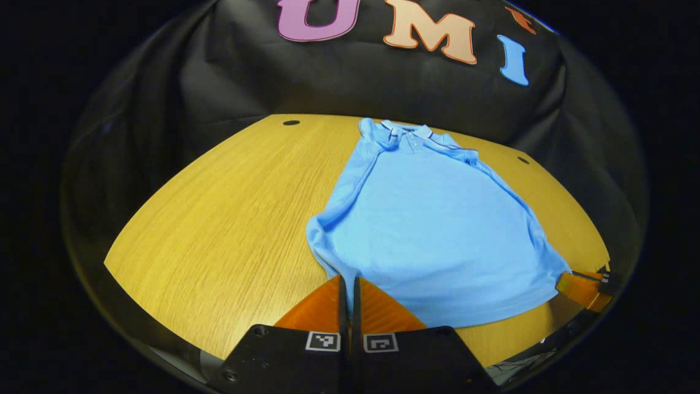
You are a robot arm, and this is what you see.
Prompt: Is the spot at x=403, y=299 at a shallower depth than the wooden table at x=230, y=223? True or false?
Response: true

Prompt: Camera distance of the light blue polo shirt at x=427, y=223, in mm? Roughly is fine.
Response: 227

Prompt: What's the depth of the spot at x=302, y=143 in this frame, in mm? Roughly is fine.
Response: 407

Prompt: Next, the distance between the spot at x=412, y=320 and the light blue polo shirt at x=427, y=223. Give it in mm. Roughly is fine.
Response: 161

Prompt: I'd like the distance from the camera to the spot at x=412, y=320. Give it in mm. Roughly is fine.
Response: 84

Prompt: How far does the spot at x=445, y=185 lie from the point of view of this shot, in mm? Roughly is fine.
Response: 300

